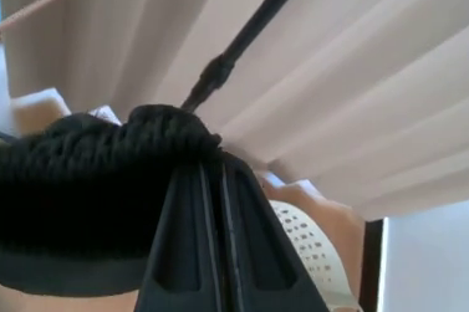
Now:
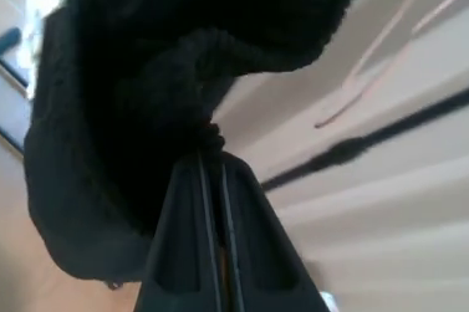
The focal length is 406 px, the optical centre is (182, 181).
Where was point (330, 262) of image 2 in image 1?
[290, 158]
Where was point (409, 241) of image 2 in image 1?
[349, 114]
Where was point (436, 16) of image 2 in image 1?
out of view
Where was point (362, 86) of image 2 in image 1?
out of view
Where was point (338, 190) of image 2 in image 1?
[262, 91]
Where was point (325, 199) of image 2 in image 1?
[255, 103]
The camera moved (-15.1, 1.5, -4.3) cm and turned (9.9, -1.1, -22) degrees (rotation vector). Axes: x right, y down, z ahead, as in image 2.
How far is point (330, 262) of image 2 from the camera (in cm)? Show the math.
Match in image 1: (290, 158)
Lens distortion: small
Corrected for the turn = (290, 158) rotated by (-9.9, 1.1, 22) degrees = (287, 271)
Parallax in x = 287 - 330 = -43 px
Pixels from centre = 287 - 182 = 105 px
Depth = (focal length * move right - pixels from centre * move ahead) / parallax = (406 * (-15.1) - 105 * (-4.3)) / (-43) = (-6130.6 - (-451.5)) / (-43) = -5679.1 / (-43) = 132.1 cm
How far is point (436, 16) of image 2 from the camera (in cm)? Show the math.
Match in image 1: out of view, so can't triangulate
Estimated depth ~ 62.7 cm
